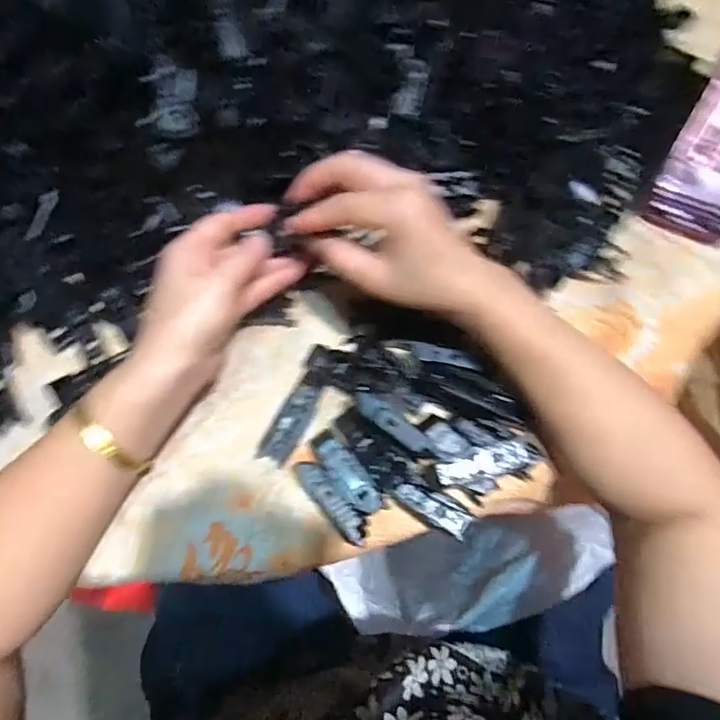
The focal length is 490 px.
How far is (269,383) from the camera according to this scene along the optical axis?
35.7cm

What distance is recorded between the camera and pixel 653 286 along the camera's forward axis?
378 mm

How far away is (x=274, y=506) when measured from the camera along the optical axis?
32.7 cm

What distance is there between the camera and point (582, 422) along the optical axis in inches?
12.07

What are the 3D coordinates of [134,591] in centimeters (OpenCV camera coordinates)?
(-27.8, 28.4, 60.5)

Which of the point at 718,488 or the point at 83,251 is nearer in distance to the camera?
the point at 718,488

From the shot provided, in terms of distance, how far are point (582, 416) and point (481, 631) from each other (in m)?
0.335

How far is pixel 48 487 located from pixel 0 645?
0.085 meters

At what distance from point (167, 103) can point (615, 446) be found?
37.8 centimetres

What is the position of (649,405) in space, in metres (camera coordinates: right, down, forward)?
(0.180, 0.029, 0.305)

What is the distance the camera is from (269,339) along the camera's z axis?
1.213 ft

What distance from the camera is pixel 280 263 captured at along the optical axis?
32.8 centimetres

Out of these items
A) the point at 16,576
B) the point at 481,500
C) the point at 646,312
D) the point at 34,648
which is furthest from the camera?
the point at 34,648

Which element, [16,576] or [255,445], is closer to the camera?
[16,576]

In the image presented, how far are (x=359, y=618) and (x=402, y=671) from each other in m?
0.195

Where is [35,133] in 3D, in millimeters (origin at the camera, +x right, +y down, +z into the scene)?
(-214, -150, 325)

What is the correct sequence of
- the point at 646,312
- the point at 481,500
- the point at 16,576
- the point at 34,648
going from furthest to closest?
the point at 34,648 > the point at 646,312 > the point at 481,500 > the point at 16,576

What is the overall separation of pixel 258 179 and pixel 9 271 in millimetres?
186

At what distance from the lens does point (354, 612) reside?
482mm

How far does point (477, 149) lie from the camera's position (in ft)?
1.292

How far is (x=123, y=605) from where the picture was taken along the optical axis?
1.973 ft

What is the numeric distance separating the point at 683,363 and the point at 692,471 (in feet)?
0.344

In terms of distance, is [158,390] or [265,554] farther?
[265,554]
